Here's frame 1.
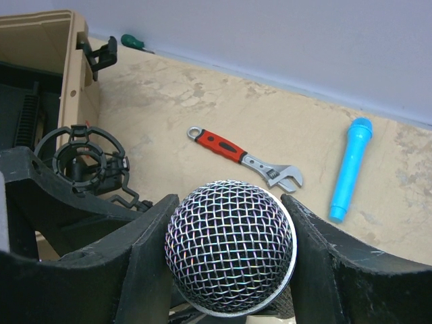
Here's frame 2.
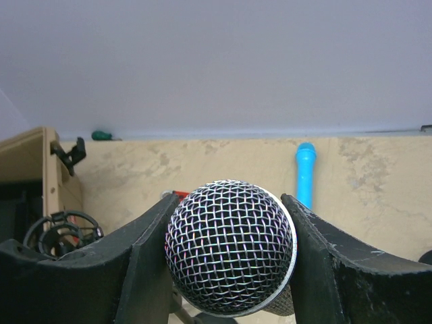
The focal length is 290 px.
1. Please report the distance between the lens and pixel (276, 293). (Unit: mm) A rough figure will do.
101
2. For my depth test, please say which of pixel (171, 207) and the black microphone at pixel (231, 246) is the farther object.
pixel (171, 207)
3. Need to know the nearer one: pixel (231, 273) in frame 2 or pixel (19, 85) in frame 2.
pixel (231, 273) in frame 2
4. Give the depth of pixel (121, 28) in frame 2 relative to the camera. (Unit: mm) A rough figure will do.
650
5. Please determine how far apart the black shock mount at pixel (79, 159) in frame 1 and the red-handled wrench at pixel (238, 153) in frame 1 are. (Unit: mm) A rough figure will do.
312
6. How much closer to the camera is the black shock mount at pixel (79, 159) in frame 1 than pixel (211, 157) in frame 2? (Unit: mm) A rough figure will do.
433
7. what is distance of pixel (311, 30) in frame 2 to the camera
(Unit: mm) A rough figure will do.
582
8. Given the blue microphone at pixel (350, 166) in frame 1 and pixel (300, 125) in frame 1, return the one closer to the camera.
blue microphone at pixel (350, 166) in frame 1
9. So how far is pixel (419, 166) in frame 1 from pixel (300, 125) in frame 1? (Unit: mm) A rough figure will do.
258
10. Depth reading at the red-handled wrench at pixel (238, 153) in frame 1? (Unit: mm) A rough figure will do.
579
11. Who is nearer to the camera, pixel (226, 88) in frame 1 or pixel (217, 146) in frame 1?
pixel (217, 146) in frame 1
